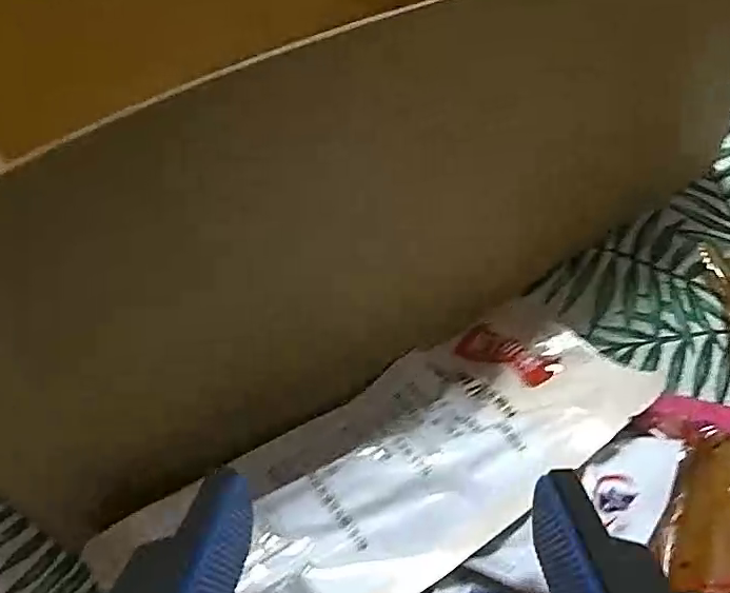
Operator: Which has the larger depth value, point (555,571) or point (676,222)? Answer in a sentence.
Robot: Comparing point (676,222) and point (555,571), the more distant object is point (676,222).
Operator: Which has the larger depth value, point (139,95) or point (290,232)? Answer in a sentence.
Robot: Comparing point (290,232) and point (139,95), the more distant object is point (139,95).
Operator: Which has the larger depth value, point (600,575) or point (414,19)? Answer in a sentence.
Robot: Comparing point (414,19) and point (600,575), the more distant object is point (414,19).
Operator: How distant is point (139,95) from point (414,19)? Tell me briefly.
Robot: Straight-line distance, point (414,19) to point (139,95): 257 mm.
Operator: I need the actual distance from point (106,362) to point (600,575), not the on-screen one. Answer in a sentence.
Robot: The distance separating point (106,362) and point (600,575) is roughly 105 mm.
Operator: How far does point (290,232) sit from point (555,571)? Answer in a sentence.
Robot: distance from point (555,571) to point (290,232) is roughly 87 mm
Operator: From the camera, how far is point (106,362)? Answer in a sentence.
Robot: The distance from the camera to point (106,362) comes out to 131 mm.
